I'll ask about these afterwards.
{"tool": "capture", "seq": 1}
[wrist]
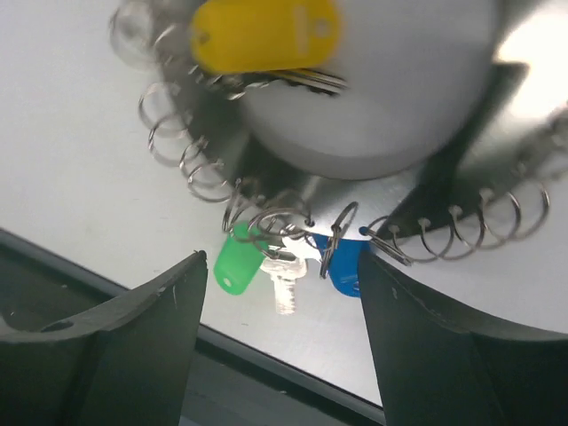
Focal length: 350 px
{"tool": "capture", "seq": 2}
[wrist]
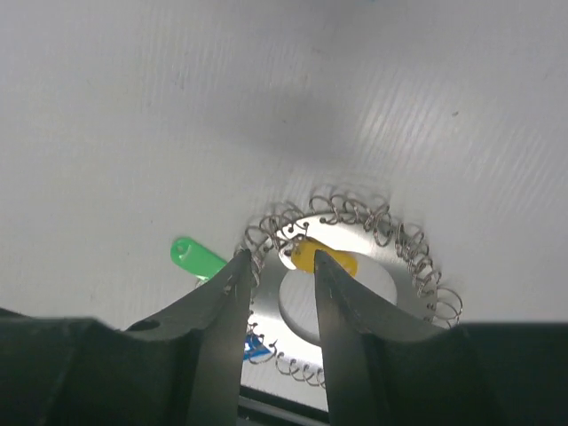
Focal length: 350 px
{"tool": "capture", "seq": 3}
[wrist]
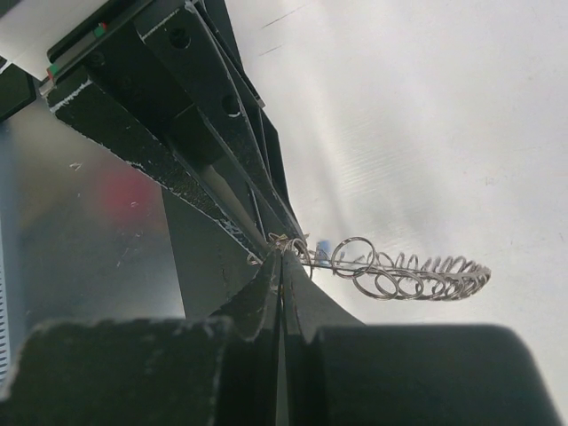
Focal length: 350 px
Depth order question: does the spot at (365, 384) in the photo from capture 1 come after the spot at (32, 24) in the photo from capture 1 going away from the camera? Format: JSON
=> {"estimate": true}
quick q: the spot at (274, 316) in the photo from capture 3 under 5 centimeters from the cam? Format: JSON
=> {"estimate": false}
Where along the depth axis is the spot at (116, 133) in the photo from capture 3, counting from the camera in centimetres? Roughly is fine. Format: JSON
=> {"estimate_cm": 14}
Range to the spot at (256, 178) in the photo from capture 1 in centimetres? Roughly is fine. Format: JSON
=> {"estimate_cm": 15}
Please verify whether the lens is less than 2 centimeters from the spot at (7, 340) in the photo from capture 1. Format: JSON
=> {"estimate": false}
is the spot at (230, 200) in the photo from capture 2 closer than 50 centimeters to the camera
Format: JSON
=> {"estimate": true}
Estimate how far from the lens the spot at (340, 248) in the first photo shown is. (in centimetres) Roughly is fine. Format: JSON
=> {"estimate_cm": 15}
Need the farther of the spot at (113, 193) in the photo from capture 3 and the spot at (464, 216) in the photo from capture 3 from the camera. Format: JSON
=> {"estimate": "spot at (113, 193) in the photo from capture 3"}
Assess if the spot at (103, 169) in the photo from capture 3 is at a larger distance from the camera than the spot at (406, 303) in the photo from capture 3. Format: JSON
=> {"estimate": true}
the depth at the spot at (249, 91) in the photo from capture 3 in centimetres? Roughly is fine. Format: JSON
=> {"estimate_cm": 18}
